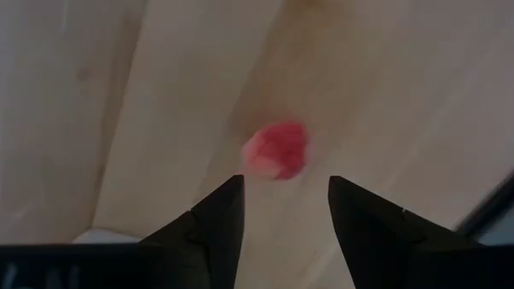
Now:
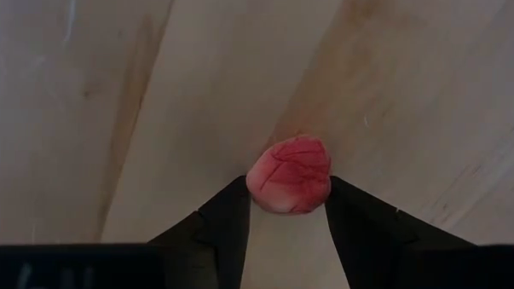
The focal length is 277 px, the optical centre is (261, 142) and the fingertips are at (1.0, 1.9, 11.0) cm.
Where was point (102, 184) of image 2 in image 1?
[97, 148]
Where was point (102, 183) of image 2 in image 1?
[97, 147]
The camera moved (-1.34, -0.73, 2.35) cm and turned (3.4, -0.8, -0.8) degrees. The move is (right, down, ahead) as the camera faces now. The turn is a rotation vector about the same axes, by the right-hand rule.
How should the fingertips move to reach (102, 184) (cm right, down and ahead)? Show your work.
Match in image 1: (97, 148)
Lens distortion: small
With the camera's turn undone = (97, 148) rotated by (-3.4, 0.8, 0.8) degrees = (102, 162)
Shift in y = 162 - 184 = -22 px
Pixels from centre = 162 - 142 = 20 px
Depth = (focal length * move down - pixels from centre * move ahead) / shift = (277 * (-0.73) - 20 * 2.35) / (-22) = (-202.21 - 47) / (-22) = -249.21 / (-22) = 11.3 cm
Right of the camera = (x - centre x) * depth / focal length = (102 - 261) * 11.3 / 277 = -6.5 cm
Down from the camera = (y - centre y) * depth / focal length = (184 - 142) * 11.3 / 277 = 1.7 cm
Offset = (right, down, depth) - fingertips = (-6.5, 1.7, 11.3) - (1.0, 1.9, 11.0) = (-7.5, -0.2, 0.3) cm
Would closing now pinch that exact spot? no
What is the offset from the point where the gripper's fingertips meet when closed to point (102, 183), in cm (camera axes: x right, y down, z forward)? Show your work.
Match in image 1: (97, 147)
Lens distortion: small
With the camera's turn undone = (97, 147) rotated by (-3.4, 0.8, 0.8) degrees = (102, 161)
Shift in y = 161 - 183 = -22 px
Pixels from centre = 161 - 142 = 19 px
Depth = (focal length * move down - pixels from centre * move ahead) / shift = (277 * (-0.73) - 19 * 2.35) / (-22) = (-202.21 - 44.65) / (-22) = -246.86 / (-22) = 11.2 cm
Right of the camera = (x - centre x) * depth / focal length = (102 - 261) * 11.2 / 277 = -6.4 cm
Down from the camera = (y - centre y) * depth / focal length = (183 - 142) * 11.2 / 277 = 1.7 cm
Offset = (right, down, depth) - fingertips = (-6.4, 1.7, 11.2) - (1.0, 1.9, 11.0) = (-7.4, -0.2, 0.2) cm
Would closing now pinch that exact spot? no
